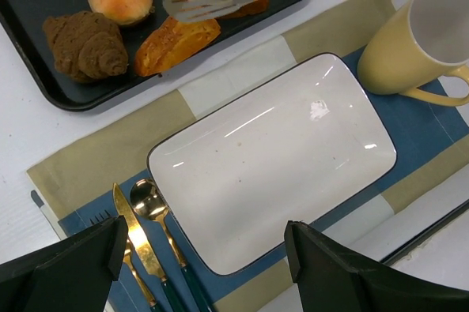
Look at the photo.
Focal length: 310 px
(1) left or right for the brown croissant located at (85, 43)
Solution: left
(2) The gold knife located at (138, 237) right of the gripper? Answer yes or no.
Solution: No
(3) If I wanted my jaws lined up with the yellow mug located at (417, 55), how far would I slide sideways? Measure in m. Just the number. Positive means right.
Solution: 0.189
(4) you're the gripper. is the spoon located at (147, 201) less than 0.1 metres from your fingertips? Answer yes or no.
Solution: No
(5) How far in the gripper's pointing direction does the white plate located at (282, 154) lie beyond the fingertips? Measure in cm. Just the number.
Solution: 17.4
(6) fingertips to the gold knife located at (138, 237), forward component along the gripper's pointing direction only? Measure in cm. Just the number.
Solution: 8.9
